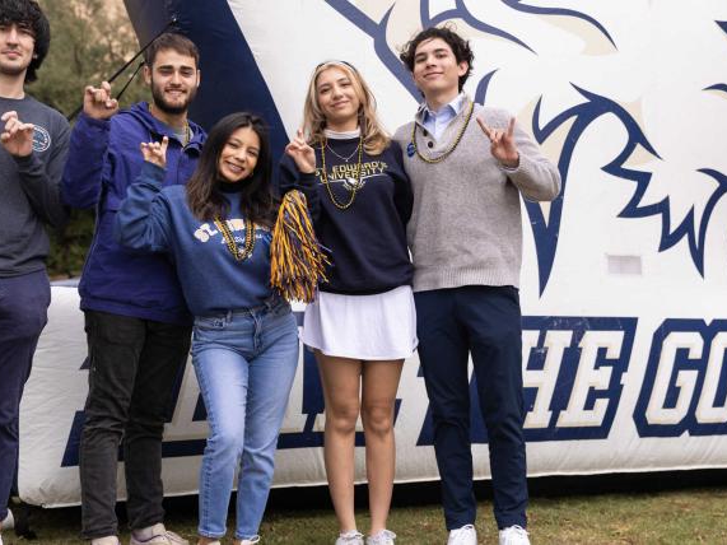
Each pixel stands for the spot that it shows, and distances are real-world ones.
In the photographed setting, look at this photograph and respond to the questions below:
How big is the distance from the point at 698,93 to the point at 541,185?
5.03 feet

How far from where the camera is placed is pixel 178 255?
2.99 m

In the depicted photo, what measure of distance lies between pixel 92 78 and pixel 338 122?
1255 centimetres

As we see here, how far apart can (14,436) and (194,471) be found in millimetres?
779

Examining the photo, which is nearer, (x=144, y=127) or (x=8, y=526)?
(x=144, y=127)

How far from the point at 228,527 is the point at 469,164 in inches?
60.4

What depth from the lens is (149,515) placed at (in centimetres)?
325

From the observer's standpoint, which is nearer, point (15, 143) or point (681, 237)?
point (15, 143)

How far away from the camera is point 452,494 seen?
315 cm

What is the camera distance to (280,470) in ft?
12.4

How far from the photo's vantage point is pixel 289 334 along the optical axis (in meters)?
3.08

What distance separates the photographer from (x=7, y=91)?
3.05m

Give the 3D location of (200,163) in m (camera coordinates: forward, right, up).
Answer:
(3.06, -0.47, 0.31)

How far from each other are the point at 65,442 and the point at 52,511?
0.53 m

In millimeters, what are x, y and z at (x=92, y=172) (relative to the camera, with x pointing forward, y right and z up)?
(3033, -766, 283)

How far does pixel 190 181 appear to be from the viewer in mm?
3042

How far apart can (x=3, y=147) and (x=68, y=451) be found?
3.73 feet

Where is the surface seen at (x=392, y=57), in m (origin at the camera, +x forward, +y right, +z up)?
(3.93, 0.11, 0.79)

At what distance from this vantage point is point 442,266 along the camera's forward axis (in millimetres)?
3099

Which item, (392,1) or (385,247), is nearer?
(385,247)

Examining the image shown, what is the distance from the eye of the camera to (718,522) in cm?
371
